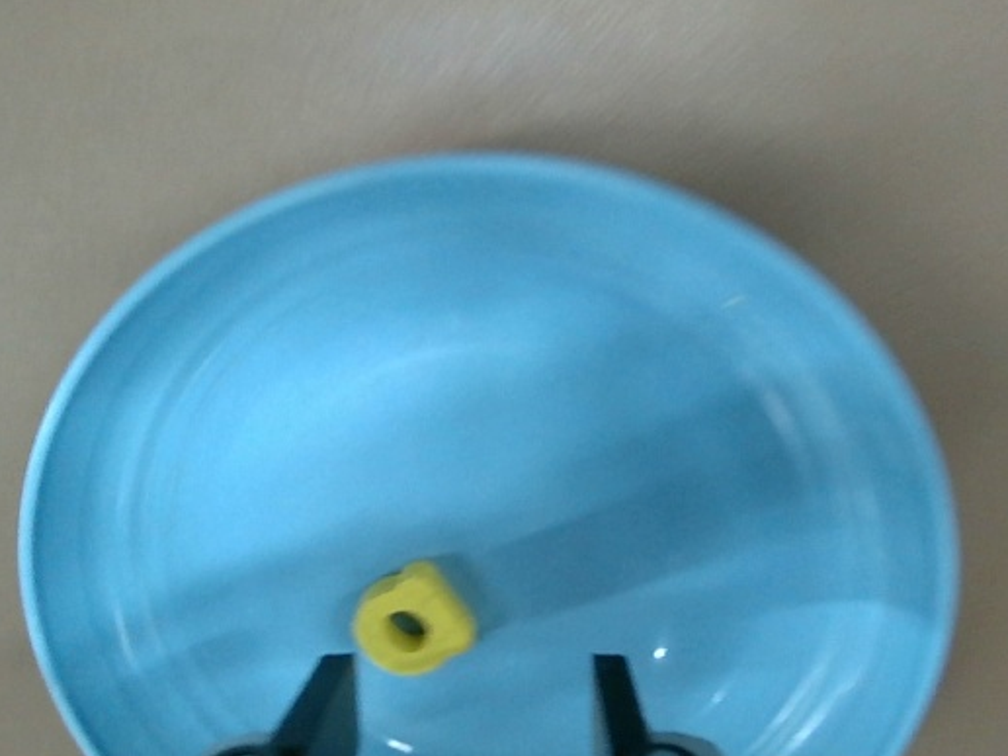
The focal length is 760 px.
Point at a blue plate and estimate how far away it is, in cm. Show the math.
Position in the image: (538, 374)
Opposite edges: (22, 510), (950, 510)
Size in the image = 950 - 22 = 928 px
Physical size ~ 18.7 cm
Depth = focal length * physical size / size in the image = 760 * 18.7 / 928 = 15.3 cm
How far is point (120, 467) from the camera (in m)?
0.160
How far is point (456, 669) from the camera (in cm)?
18.3
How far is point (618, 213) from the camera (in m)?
0.136
